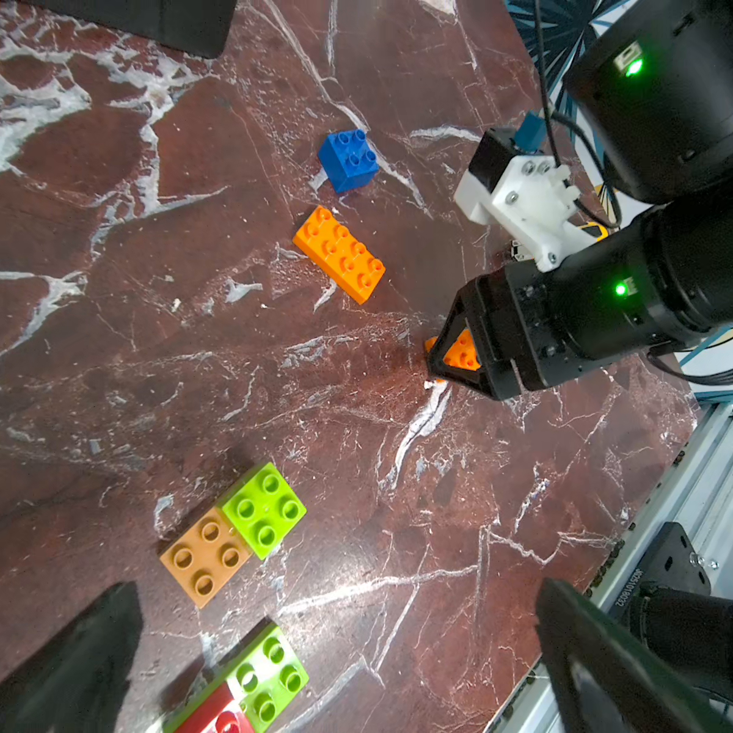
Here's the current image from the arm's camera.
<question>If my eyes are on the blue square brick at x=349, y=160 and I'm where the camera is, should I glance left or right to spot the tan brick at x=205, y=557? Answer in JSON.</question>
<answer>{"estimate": "left"}</answer>
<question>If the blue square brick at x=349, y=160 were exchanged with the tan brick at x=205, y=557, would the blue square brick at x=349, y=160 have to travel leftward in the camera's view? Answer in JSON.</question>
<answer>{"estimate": "yes"}</answer>
